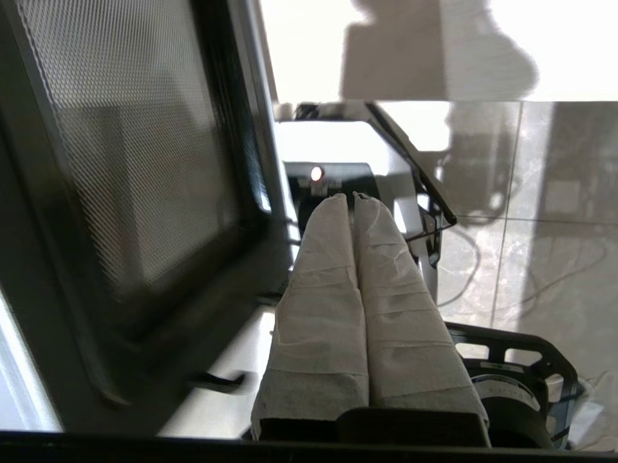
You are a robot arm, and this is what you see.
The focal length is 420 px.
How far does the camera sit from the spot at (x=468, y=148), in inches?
41.5 in.

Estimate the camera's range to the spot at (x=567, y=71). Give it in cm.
30.3 cm.

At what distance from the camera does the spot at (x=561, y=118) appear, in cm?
96.8 cm.

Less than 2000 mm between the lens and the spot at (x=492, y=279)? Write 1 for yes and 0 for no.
1

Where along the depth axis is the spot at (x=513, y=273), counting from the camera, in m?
1.142 m.

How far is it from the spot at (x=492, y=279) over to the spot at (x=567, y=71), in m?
0.957 m.

